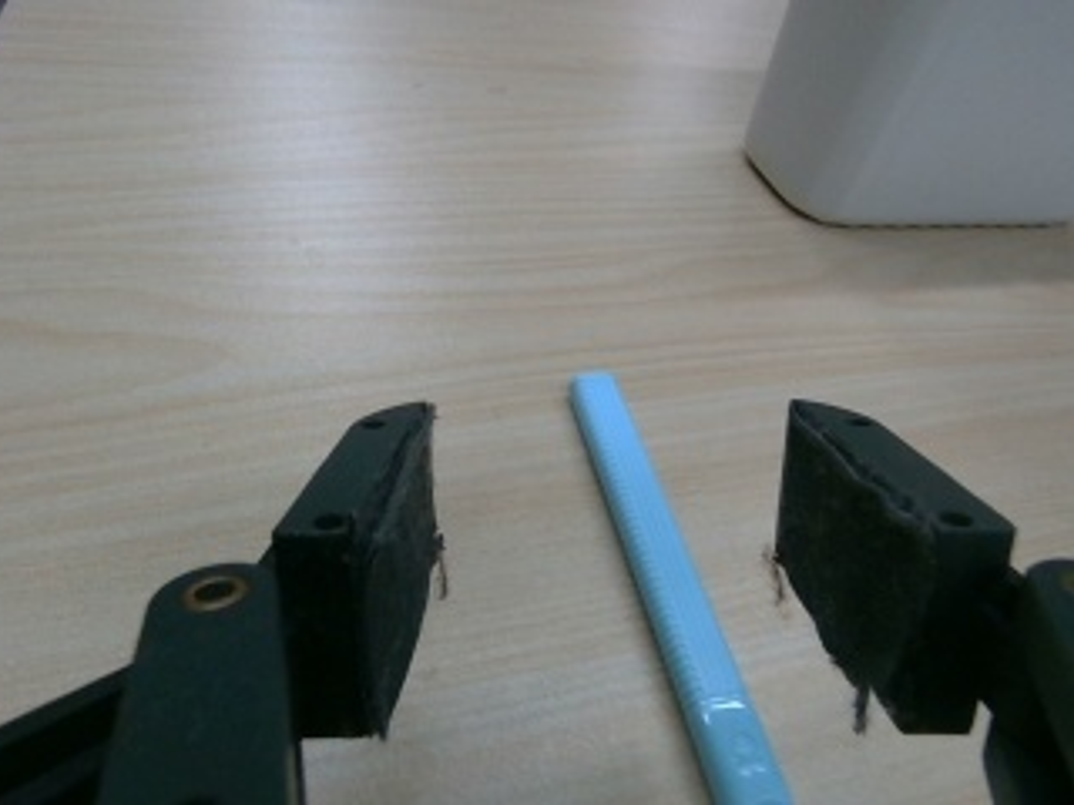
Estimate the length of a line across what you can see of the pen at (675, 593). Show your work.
Physical span ≈ 1.2 cm
Opposite edges: (641, 607), (701, 583)
Apparent span = √((701 − 641)² + (607 − 583)²) = 65 px
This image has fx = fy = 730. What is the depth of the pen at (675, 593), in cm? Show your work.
Distance = focal length × physical span ÷ apparent span = 730 × 1.2 ÷ 65 = 13.5 cm
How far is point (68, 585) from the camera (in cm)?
12.1
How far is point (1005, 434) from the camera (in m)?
0.21
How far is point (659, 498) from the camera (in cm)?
15.4
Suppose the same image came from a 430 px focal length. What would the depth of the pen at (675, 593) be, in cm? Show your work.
Distance = focal length × physical span ÷ apparent span = 430 × 1.2 ÷ 65 = 7.9 cm
